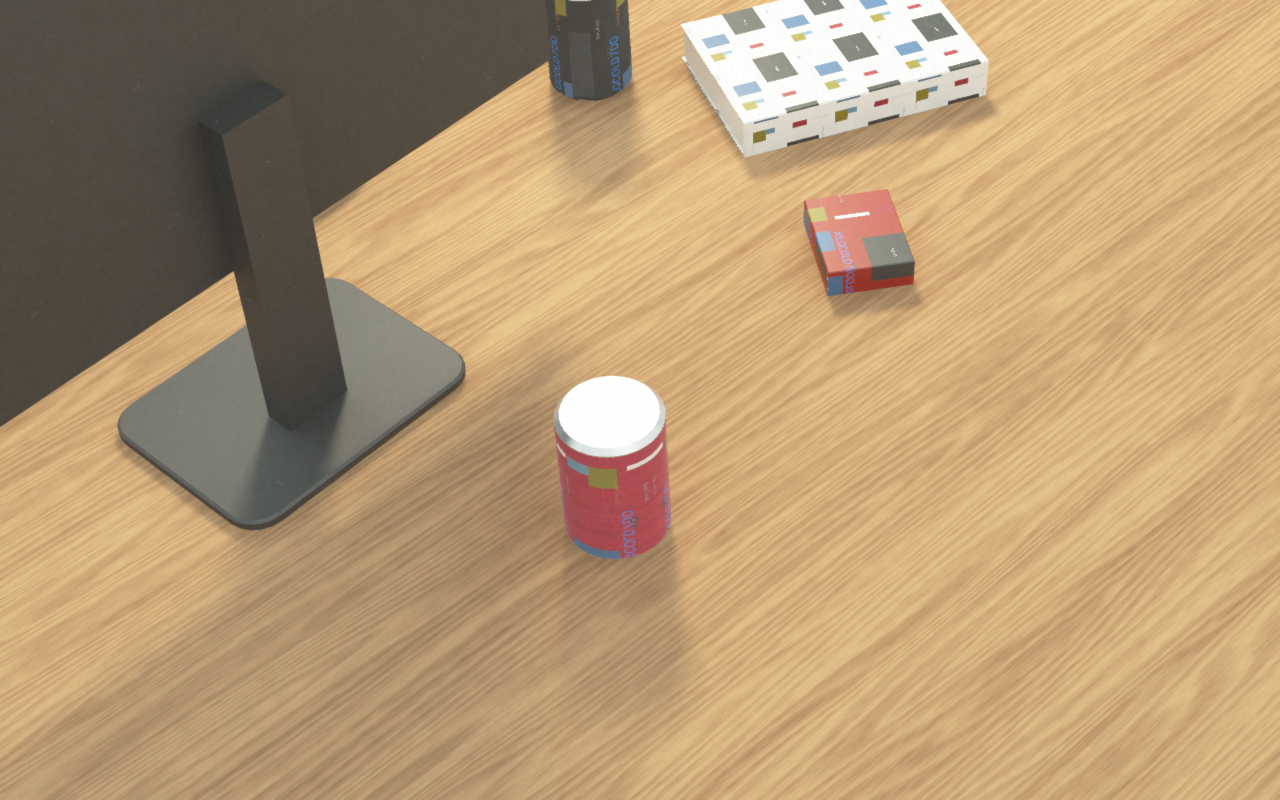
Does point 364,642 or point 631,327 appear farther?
point 631,327

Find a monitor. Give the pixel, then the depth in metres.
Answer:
(219,184), 1.379 metres

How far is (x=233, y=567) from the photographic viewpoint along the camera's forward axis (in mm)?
1452

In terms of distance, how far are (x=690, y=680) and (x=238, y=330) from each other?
477 millimetres

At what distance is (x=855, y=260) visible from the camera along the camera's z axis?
160.9 centimetres

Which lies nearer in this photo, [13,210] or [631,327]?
[13,210]

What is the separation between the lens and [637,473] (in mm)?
1381

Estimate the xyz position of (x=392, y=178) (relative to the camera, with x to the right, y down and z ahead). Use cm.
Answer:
(-20.4, -18.3, 174.5)

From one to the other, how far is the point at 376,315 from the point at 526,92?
1.006ft

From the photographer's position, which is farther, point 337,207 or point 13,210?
point 337,207

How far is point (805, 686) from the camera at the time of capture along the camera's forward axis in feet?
4.456

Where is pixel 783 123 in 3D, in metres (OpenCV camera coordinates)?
(0.118, -0.227, 1.732)

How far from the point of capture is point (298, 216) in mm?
1427

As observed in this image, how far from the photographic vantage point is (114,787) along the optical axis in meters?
1.327

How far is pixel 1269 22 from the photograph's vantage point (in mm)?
1842

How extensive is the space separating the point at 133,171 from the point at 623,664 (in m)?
0.444

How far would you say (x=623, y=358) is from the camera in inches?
62.23

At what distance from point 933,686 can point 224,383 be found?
0.575 metres

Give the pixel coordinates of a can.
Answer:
(613, 467)
